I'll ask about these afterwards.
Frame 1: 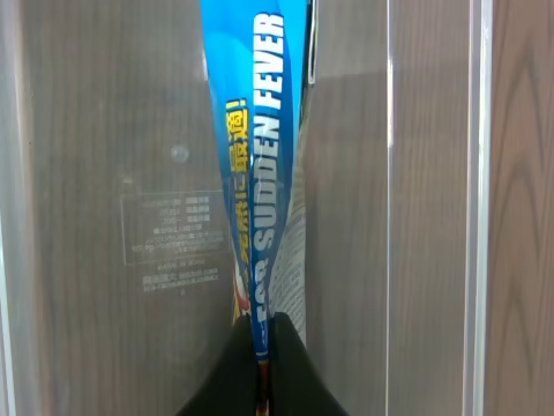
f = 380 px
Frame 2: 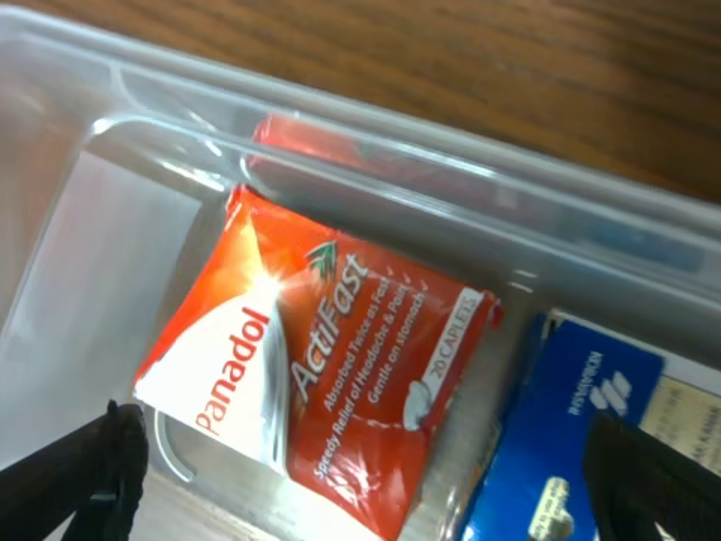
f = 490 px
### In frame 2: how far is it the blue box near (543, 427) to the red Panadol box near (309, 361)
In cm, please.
Around 6 cm.

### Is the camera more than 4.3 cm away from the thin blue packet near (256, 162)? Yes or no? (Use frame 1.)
Yes.

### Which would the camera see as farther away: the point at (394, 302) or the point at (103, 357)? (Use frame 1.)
The point at (394, 302).

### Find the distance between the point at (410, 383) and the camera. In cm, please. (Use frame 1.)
Around 27 cm.

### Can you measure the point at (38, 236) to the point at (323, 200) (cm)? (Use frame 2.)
Around 12 cm.

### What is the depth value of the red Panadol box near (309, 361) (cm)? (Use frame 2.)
Around 13 cm.

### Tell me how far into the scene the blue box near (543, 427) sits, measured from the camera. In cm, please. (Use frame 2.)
Around 13 cm.

